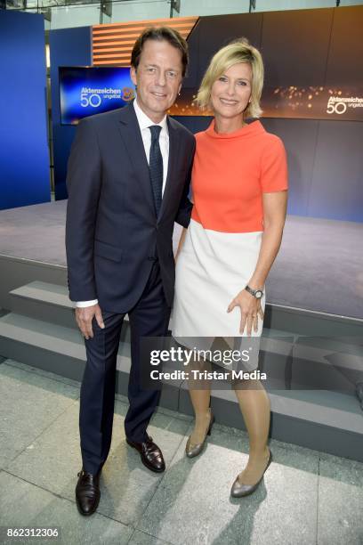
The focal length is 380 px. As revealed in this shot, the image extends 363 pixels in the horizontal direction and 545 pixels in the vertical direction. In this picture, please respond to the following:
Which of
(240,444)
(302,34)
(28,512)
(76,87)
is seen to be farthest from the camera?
(76,87)

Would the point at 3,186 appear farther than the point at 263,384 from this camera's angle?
Yes

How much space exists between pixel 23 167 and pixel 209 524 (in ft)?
19.3

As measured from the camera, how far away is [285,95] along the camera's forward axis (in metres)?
5.82

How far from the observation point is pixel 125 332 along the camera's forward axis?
2.60m

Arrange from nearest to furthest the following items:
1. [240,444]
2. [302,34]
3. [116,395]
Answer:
[240,444], [116,395], [302,34]

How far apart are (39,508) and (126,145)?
1.52 meters

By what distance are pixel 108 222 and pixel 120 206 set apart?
78 millimetres

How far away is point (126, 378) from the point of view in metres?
2.33

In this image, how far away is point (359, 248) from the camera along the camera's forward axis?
4.35 metres

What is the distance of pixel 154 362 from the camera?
1787 millimetres

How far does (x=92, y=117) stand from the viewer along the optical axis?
132cm

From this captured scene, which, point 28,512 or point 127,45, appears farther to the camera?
point 127,45

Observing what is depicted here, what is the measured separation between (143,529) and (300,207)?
5.64m

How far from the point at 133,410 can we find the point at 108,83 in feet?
20.9

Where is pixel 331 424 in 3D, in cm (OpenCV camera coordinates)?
(76, 77, 192)

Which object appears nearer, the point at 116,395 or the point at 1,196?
the point at 116,395

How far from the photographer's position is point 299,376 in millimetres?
2232

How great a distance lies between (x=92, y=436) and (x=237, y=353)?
2.35 feet

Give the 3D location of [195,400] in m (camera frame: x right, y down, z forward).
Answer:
(0.07, 0.64, 1.92)

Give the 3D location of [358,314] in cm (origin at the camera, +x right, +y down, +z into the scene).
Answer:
(114, 27, 243)

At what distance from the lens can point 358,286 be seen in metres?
3.01

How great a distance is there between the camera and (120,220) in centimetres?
139
